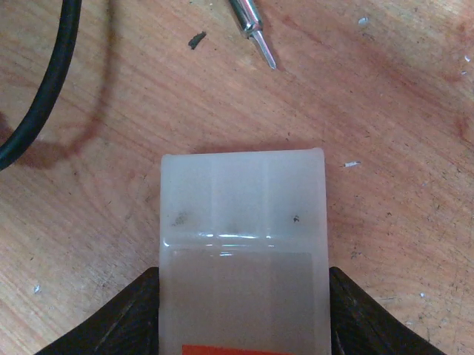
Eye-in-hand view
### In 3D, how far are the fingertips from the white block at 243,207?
Looks like 29 millimetres.

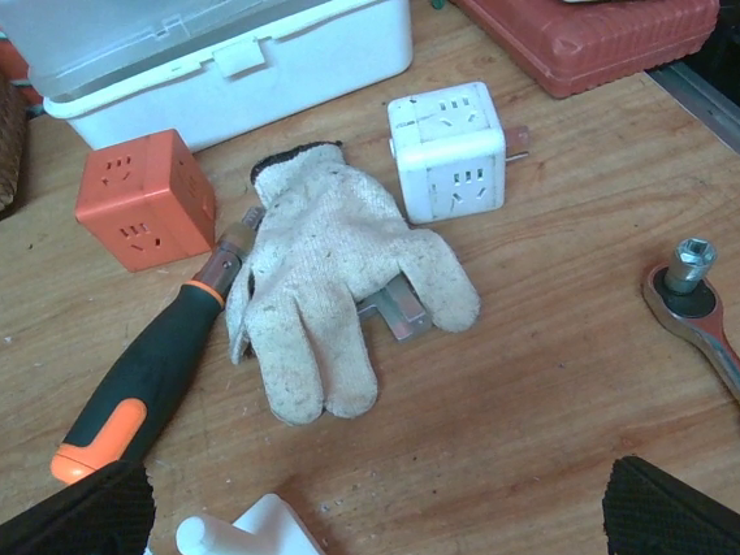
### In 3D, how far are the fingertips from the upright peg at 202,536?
Looks like 94 millimetres.

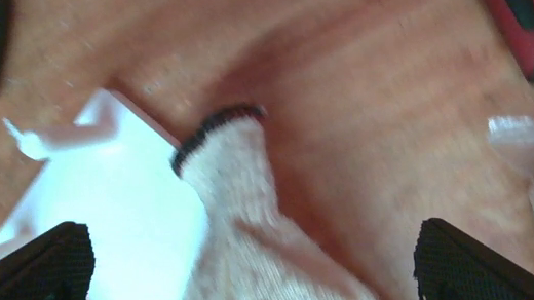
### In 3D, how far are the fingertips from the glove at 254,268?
Looks like 60 millimetres.

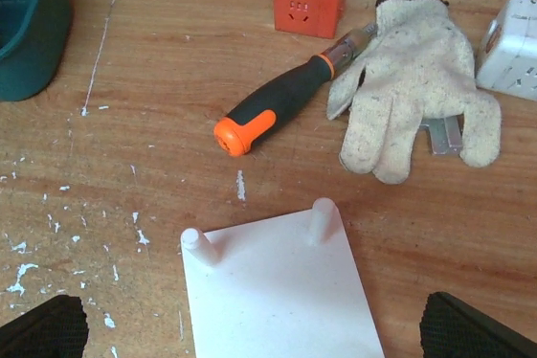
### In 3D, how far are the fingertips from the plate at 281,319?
Looks like 166 millimetres.

